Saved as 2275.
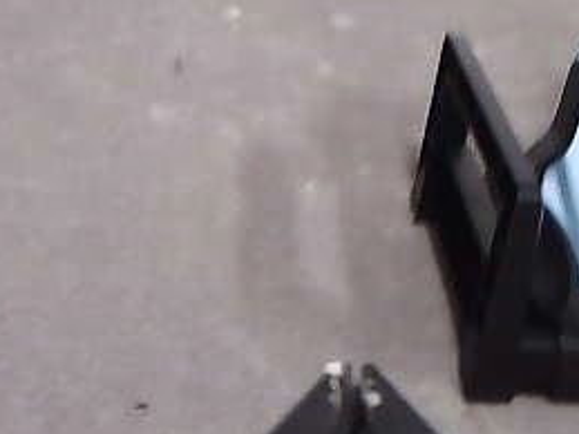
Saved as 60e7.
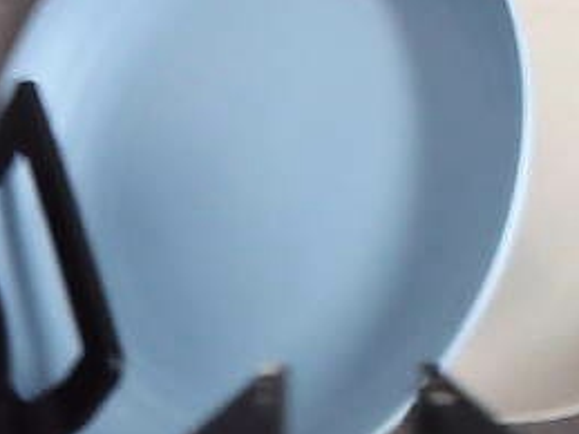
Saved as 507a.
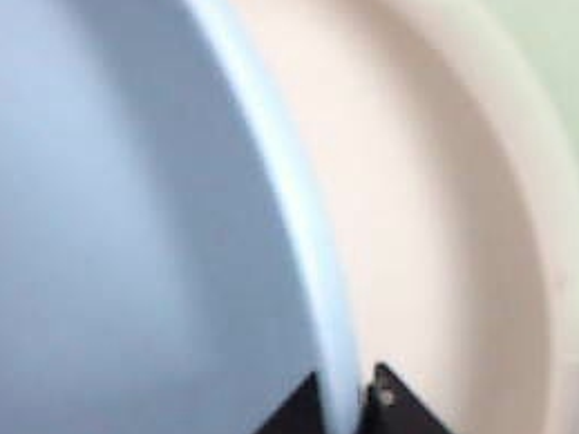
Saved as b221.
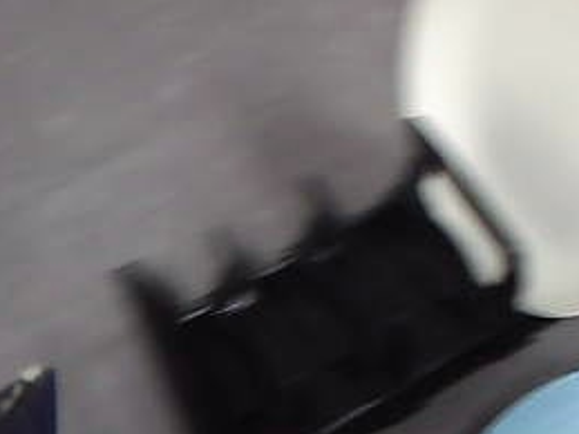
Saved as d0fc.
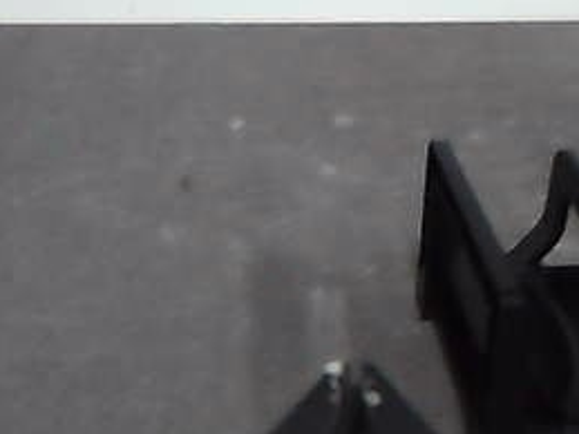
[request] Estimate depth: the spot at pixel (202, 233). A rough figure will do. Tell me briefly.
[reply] Estimated at 19 in.
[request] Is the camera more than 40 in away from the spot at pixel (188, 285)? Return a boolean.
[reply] false
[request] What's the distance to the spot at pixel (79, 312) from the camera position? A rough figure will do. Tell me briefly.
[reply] 17 in or so.
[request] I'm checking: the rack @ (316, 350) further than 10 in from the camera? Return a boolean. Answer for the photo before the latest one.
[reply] true
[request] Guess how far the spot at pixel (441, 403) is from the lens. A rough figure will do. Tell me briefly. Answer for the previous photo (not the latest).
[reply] 20 in or so.
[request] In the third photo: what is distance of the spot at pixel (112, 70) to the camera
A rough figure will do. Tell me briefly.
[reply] Somewhere near 6 in.
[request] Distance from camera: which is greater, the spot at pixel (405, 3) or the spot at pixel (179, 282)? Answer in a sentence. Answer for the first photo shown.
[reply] That would be the spot at pixel (405, 3).
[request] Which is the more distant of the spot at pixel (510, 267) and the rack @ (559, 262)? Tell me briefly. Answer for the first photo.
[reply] The rack @ (559, 262).
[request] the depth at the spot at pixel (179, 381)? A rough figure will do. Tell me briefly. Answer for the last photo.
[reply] Somewhere near 15 in.
